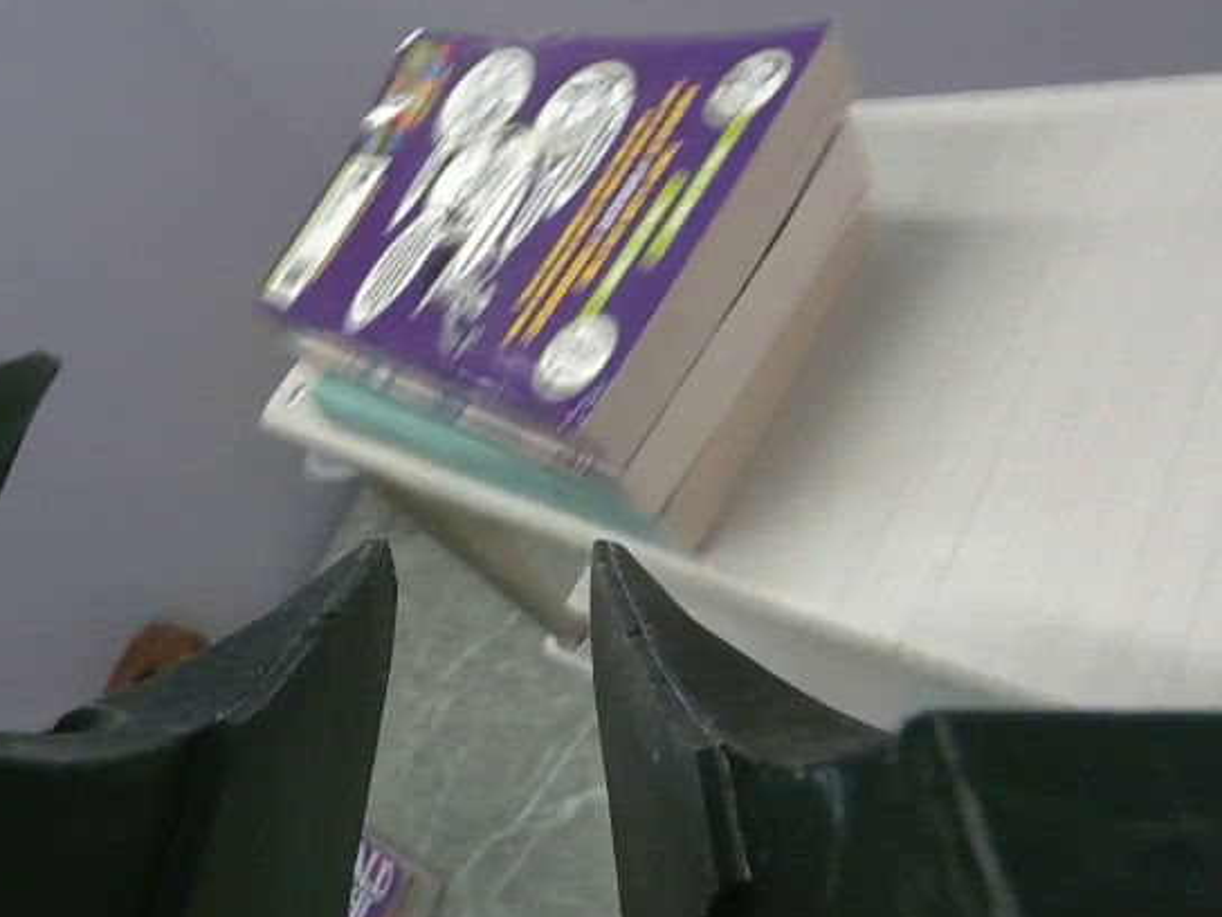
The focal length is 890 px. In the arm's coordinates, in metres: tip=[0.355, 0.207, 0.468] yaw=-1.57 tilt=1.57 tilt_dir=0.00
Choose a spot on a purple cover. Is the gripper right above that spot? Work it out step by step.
Purple cover: pixel (531, 187)
Where the gripper would land: (732, 768)
Error right in the image ≈ -0.013 m
Error up in the image ≈ 0.165 m
Image right, in the arm's axes = (cos(yaw), sin(yaw)) = (cos(-1.57), sin(-1.57)) = (0.001, -1.000)
Image up, in the arm's axes = (-sin(yaw), cos(yaw)) = (1.000, 0.001)
Move = error right · image right + error up · image up = -0.013 · (0.001, -1.000) + 0.165 · (1.000, 0.001) = (0.165, 0.013) m
Goal = tip + move = (0.355, 0.207) + (0.165, 0.013) = (0.520, 0.220) m
Length of the move = √(0.165² + 0.013²) = 0.166 m
Lined up (within 0.02 m)? 0.166 ≥ 0.02, so no
